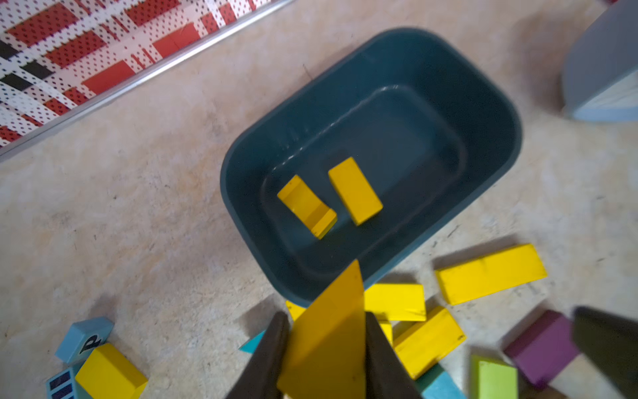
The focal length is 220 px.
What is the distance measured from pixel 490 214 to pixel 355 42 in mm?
256

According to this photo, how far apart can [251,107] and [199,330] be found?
0.248m

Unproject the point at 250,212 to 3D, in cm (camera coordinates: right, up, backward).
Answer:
(-7.0, -1.4, -21.8)

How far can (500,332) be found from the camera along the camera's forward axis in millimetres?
209

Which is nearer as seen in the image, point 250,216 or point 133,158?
point 250,216

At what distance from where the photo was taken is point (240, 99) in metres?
0.294

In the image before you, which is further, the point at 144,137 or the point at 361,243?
the point at 144,137

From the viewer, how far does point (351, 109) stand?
0.872ft

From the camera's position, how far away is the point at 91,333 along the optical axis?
0.715ft

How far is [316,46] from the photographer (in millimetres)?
303

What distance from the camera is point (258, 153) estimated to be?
0.222m

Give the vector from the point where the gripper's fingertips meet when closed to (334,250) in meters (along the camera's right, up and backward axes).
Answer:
(0.012, -0.002, -0.139)

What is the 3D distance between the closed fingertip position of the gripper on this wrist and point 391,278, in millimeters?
152

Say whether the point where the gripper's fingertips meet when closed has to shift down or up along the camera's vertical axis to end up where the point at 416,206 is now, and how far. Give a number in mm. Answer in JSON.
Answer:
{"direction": "up", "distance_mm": 41}

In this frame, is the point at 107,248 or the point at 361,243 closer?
the point at 361,243

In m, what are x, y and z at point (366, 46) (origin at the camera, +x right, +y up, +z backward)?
(0.042, 0.134, -0.213)

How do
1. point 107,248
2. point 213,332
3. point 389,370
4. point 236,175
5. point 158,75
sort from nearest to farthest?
point 389,370, point 236,175, point 213,332, point 107,248, point 158,75

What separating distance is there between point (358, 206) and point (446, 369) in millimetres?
161

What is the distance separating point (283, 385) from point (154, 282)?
0.812ft

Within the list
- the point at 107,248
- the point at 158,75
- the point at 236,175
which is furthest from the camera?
the point at 158,75

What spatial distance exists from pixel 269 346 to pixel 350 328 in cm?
2.7

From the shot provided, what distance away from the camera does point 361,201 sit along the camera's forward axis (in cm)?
21.6

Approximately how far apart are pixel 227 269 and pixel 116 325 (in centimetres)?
13.0

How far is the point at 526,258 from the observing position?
8.16 inches

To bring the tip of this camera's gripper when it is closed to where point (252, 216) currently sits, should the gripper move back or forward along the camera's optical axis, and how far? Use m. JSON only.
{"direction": "forward", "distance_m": 0.121}

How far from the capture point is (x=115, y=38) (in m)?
0.311

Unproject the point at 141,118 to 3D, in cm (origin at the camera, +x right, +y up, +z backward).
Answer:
(-24.3, 9.8, -30.0)
